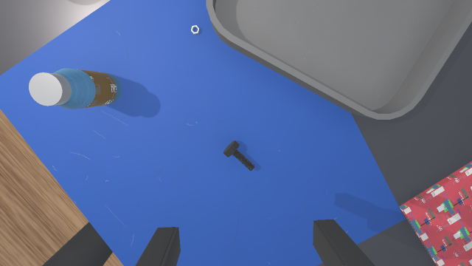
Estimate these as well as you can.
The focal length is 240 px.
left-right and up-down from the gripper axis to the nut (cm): left: 5 / up: 15
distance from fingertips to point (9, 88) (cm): 38
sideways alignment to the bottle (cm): left: 16
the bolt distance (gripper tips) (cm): 20
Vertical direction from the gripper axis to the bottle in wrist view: up
